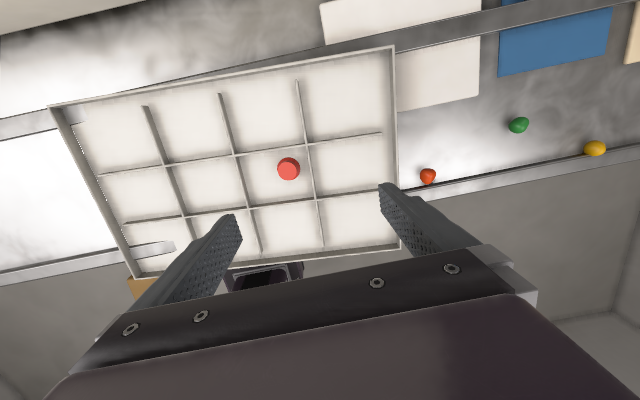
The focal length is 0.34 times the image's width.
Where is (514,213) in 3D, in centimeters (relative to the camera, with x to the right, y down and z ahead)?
(114.2, 7.9, 140.4)

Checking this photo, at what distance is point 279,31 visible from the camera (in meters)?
0.335

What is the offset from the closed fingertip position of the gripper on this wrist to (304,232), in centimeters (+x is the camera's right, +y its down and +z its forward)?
(-1.8, 4.6, 22.8)

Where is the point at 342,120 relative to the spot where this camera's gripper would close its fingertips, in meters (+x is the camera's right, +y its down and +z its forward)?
(0.042, -0.125, 0.162)

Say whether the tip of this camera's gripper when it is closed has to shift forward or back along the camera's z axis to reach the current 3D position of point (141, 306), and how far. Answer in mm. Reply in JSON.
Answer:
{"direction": "back", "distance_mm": 91}

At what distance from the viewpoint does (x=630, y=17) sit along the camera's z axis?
34.6cm

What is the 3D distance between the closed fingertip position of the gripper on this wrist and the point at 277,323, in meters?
0.127

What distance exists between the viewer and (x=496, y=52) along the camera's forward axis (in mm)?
355

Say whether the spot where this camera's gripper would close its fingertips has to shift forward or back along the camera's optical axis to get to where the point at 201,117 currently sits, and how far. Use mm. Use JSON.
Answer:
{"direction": "forward", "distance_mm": 165}

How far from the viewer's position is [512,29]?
343 mm

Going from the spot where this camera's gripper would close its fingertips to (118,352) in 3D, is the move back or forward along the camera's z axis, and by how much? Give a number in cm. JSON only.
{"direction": "back", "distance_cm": 12.4}

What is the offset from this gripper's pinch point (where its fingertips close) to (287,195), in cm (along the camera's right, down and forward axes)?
(-4.4, -1.7, 20.4)

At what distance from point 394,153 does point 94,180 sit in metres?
0.473

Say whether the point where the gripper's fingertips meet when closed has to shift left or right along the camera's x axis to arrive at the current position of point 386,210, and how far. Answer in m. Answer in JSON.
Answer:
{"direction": "right", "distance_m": 0.055}

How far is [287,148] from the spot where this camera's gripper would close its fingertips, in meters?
0.189

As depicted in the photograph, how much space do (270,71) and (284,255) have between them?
11.59 inches

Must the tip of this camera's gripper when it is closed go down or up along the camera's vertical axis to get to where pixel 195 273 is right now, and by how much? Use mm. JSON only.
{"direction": "down", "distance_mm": 26}

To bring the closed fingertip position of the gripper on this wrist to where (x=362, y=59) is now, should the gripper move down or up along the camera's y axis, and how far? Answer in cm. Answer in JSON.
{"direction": "up", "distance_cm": 19.8}

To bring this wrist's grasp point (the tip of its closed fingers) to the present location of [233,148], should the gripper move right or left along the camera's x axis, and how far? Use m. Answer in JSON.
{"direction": "left", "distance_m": 0.119}

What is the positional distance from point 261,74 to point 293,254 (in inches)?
11.43
